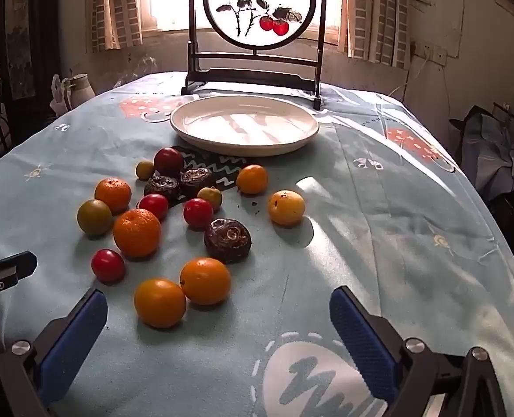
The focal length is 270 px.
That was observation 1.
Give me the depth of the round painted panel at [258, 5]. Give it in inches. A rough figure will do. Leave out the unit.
22
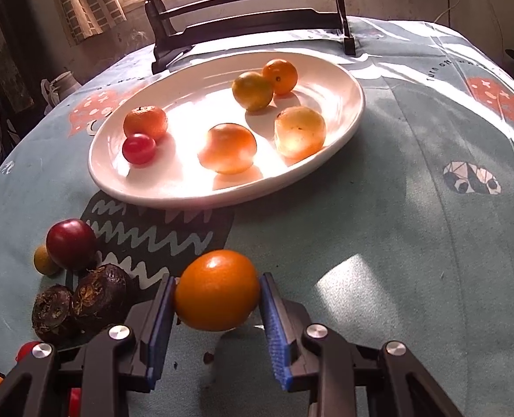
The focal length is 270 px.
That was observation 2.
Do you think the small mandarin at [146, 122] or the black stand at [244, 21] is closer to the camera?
small mandarin
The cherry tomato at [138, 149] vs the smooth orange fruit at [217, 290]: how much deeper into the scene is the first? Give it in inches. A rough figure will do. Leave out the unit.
4
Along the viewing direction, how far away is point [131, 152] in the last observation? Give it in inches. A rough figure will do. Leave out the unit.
8
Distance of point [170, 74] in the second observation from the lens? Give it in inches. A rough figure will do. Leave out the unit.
12
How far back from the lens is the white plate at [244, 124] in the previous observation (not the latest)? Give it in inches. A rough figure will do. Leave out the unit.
19
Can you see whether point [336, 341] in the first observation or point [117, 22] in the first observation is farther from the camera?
point [117, 22] in the first observation
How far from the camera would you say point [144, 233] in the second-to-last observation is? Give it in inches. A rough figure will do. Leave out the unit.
9
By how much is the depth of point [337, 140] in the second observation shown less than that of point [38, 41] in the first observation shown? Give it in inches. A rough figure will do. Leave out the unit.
32
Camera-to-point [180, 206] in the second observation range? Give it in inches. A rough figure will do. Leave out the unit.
6
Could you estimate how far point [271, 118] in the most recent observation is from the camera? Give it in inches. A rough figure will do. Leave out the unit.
9
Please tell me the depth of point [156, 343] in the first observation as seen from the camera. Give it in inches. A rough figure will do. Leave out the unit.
6
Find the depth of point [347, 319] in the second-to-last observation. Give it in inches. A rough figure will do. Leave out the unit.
4
